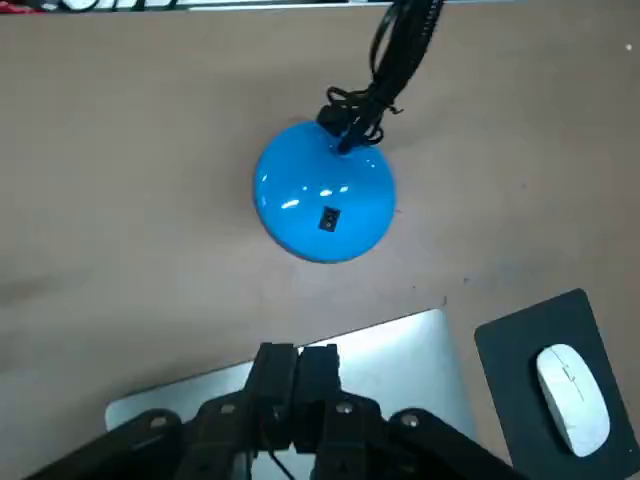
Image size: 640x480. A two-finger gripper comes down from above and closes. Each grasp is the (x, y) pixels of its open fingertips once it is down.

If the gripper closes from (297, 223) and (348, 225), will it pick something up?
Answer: Yes

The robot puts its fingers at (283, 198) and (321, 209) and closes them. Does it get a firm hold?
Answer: No

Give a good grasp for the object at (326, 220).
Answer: [[304, 218], [341, 228]]

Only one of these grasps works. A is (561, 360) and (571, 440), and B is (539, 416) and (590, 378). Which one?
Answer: B

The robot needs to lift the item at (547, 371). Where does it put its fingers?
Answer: [[525, 393], [585, 358]]

